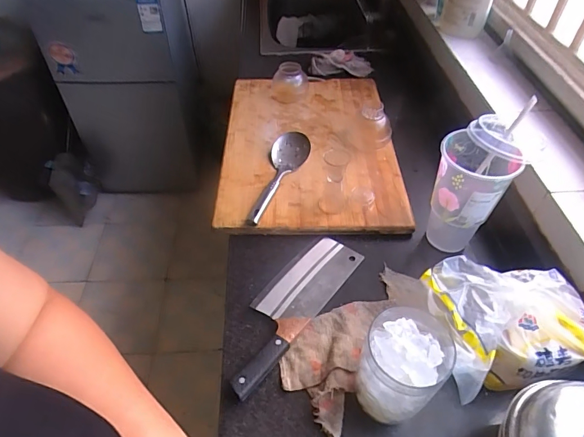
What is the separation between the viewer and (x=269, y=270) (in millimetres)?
639

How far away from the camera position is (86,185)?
1765mm

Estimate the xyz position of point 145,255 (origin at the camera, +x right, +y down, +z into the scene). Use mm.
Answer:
(-596, 152, 1661)

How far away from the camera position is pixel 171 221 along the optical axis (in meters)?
1.749

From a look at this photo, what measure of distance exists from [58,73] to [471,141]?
1417 mm

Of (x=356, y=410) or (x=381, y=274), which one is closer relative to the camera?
(x=356, y=410)

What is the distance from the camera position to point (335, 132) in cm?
86.0

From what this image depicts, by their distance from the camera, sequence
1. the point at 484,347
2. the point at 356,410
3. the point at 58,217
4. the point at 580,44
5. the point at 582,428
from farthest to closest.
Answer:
the point at 58,217 → the point at 580,44 → the point at 356,410 → the point at 484,347 → the point at 582,428

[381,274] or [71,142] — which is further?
[71,142]

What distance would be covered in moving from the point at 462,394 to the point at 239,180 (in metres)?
0.508

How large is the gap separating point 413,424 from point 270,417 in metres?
0.171

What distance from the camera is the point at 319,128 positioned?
881 mm

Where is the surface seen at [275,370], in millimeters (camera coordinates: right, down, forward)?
(-21, 198, 532)

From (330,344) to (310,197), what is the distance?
272 millimetres

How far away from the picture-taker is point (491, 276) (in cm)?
47.4

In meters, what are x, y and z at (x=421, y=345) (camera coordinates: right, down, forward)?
(0.135, 0.132, 0.424)

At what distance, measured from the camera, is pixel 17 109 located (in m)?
1.614

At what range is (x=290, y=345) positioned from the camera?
0.547 meters

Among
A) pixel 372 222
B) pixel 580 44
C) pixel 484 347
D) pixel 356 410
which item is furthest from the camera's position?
pixel 580 44

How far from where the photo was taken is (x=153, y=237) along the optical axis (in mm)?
1713

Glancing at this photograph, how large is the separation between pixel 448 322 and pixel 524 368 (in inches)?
4.30

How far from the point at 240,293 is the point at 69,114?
4.398ft

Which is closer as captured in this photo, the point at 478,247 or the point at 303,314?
the point at 303,314
